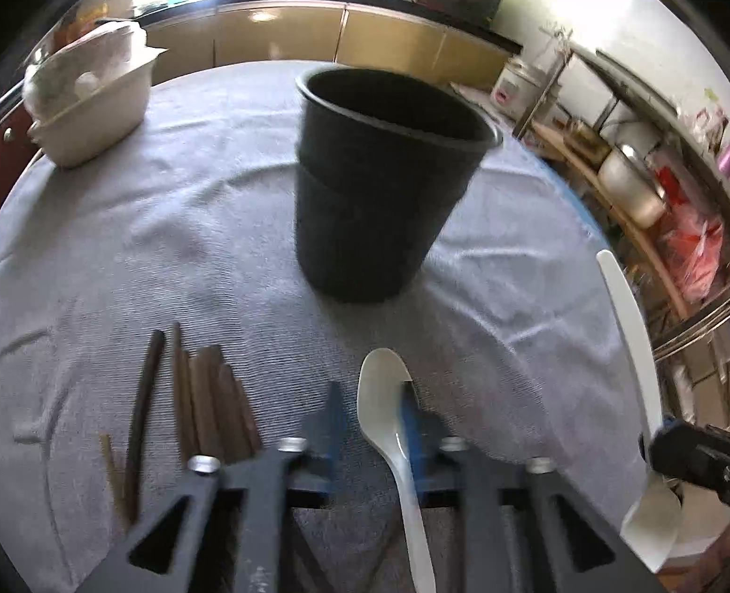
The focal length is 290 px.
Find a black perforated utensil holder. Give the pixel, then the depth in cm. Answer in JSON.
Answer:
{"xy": [383, 181], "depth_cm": 9.1}

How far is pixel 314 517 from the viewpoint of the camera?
9.8 cm

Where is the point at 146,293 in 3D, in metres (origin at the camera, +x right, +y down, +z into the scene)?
(-0.125, -0.004, 0.131)

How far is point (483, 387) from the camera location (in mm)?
147

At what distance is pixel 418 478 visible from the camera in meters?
0.064

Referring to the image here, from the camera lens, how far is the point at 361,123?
0.075 m

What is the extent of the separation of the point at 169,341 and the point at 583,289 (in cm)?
32.3

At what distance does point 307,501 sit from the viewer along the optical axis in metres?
0.060

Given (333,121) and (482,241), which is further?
(482,241)

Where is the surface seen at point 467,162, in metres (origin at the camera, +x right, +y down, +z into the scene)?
(0.033, -0.044, 0.083)

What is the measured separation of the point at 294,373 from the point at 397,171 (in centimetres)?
9.8

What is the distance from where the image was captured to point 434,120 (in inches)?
4.71

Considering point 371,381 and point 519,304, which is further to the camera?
point 519,304

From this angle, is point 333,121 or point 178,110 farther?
point 178,110

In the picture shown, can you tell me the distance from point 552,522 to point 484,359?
0.396 ft

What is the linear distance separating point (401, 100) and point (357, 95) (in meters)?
0.022

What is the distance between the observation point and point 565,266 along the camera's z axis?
225mm

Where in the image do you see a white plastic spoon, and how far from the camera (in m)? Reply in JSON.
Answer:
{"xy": [393, 431], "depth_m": 0.115}

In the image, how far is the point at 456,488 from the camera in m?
0.059

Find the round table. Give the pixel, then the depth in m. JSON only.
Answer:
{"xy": [134, 219], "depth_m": 0.153}
